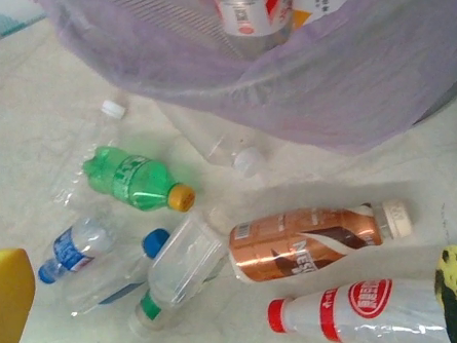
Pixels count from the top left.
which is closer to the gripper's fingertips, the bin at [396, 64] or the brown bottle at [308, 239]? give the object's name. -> bin
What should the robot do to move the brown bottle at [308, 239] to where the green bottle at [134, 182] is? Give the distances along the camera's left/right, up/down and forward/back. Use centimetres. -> left 17.9, up 3.2, forward 11.5
